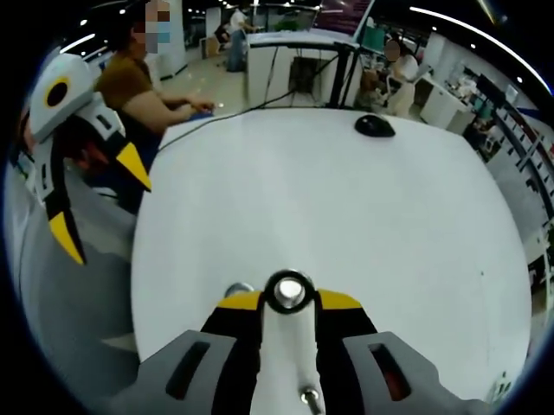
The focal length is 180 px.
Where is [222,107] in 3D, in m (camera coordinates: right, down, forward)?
(-0.704, -1.225, 1.835)

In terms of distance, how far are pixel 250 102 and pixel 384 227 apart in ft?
7.205

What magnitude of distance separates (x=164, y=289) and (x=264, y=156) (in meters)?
0.245

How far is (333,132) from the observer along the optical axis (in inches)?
13.34

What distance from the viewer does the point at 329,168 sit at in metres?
0.283

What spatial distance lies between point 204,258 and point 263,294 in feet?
0.420

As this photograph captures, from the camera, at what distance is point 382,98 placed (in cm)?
150.0

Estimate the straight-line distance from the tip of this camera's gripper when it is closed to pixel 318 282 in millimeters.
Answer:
78

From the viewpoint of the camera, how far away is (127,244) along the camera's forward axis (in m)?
0.199

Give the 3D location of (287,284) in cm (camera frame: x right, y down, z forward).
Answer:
(0.4, 5.4, 12.9)

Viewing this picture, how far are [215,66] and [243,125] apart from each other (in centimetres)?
440.6

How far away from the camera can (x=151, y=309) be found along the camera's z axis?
0.156 meters

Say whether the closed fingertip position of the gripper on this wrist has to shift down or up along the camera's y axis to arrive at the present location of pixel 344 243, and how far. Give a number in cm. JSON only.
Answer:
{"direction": "up", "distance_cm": 2.2}

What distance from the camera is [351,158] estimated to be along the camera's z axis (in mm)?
301

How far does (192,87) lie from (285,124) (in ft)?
10.319

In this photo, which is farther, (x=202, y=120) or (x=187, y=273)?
(x=202, y=120)

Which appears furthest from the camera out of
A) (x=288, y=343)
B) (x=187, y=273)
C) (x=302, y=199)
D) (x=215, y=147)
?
(x=215, y=147)

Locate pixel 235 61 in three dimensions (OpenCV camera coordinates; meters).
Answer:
(-0.851, -2.724, 2.433)

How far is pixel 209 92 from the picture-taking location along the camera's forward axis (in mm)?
2123

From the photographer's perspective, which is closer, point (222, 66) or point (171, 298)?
point (171, 298)

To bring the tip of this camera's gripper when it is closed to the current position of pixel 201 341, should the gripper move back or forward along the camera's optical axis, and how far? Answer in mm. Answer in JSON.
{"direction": "back", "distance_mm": 75}

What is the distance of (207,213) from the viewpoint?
0.753 feet

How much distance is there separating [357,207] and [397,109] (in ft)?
6.445

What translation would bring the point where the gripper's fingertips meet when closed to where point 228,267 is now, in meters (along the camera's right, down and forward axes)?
(-0.066, 0.002, 0.070)

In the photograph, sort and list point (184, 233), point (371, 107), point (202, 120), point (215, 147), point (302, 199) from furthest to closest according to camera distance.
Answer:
point (371, 107), point (202, 120), point (215, 147), point (302, 199), point (184, 233)

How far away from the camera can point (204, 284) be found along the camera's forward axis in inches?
7.18

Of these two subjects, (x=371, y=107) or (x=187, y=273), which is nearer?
(x=187, y=273)
